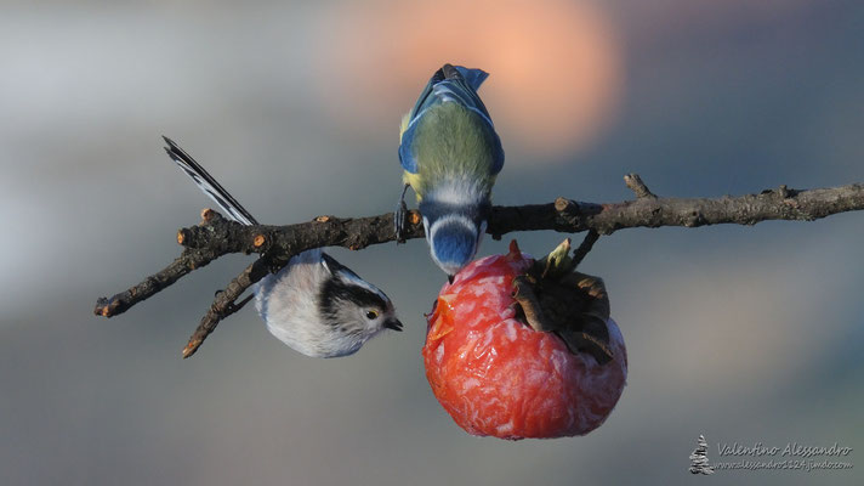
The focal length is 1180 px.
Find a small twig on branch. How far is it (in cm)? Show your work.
Location: (226, 304)
Edge pixels: (183, 357), (266, 258)
Size in the image = sqrt((266 - 183)**2 + (357 - 258)**2) = 129 px
True size ~ 4.8 cm
Depth = focal length * true size / size in the image = 1180 * 4.8 / 129 = 43.9 cm
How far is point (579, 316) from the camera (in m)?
0.46
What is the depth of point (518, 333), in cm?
44.7
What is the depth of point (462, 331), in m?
0.45
